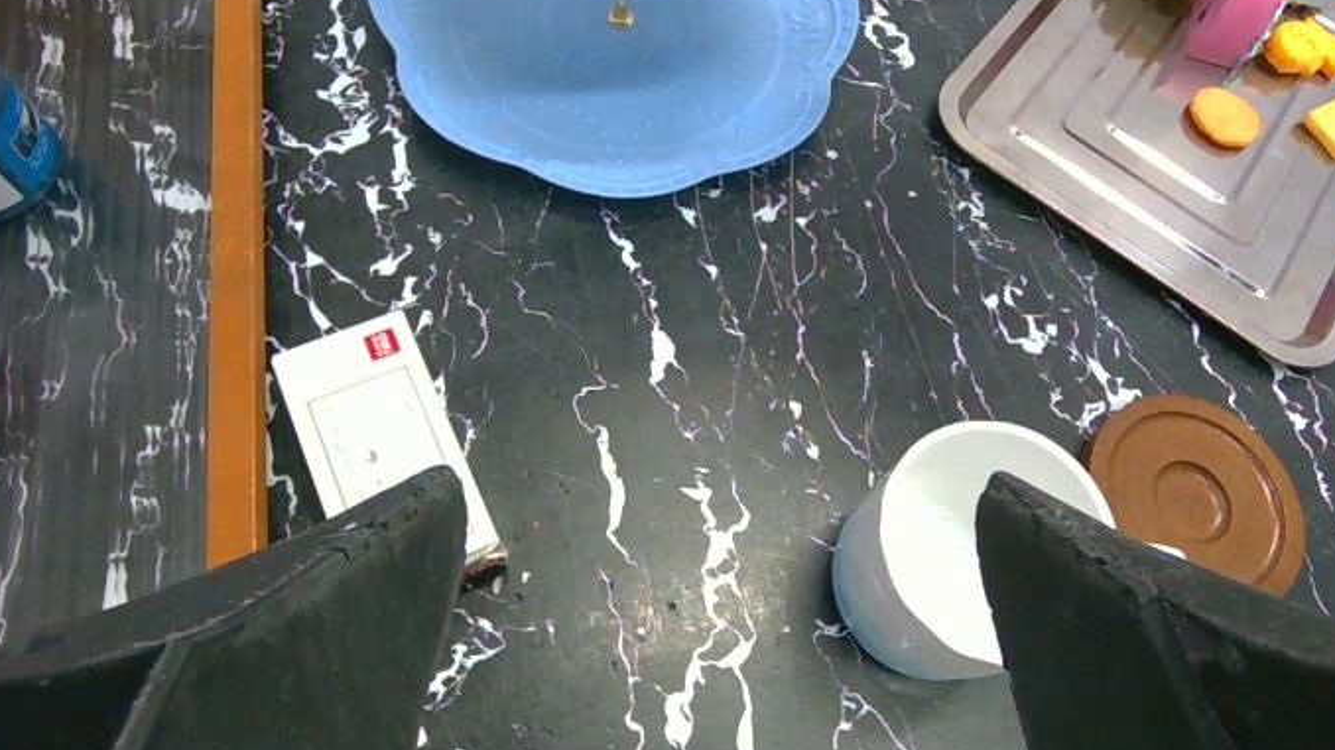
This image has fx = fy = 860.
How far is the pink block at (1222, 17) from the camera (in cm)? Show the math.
True span ≈ 4.6 cm
Endpoints: (1193, 9), (1269, 31)
Apparent span = √((1269 − 1193)² + (31 − 9)²) = 79 px
Distance = focal length × true span ÷ apparent span = 860 × 4.6 ÷ 79 = 50.1 cm
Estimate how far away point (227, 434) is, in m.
0.339
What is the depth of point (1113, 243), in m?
0.454
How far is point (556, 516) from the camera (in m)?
0.367
